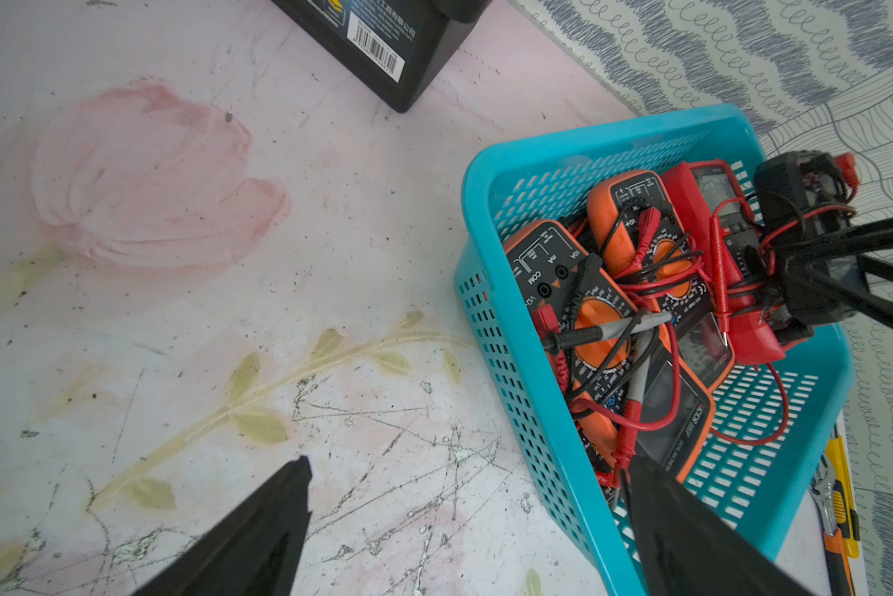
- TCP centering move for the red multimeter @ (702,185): 20.8 cm right, 3.1 cm up
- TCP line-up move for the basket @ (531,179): 3.6 cm right, 5.4 cm up
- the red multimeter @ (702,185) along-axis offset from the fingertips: 24.3 cm
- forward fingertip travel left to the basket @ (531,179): 13.9 cm
